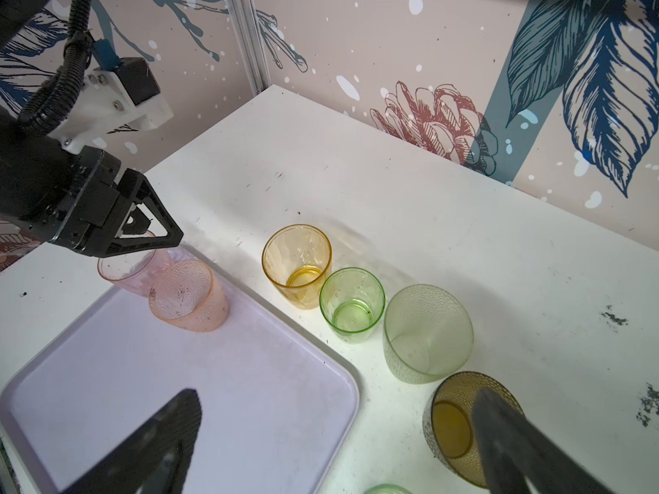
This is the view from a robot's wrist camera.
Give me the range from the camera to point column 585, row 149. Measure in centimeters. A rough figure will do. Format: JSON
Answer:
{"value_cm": 39}
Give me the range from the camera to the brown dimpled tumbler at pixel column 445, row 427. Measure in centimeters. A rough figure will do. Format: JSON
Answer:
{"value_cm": 30}
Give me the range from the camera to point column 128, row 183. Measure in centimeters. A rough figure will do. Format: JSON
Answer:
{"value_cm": 22}
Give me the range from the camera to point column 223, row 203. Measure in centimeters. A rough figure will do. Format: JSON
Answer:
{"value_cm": 51}
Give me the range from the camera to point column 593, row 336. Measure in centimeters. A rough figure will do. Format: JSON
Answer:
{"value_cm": 34}
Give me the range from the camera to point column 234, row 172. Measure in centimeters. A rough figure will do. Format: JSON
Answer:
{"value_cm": 55}
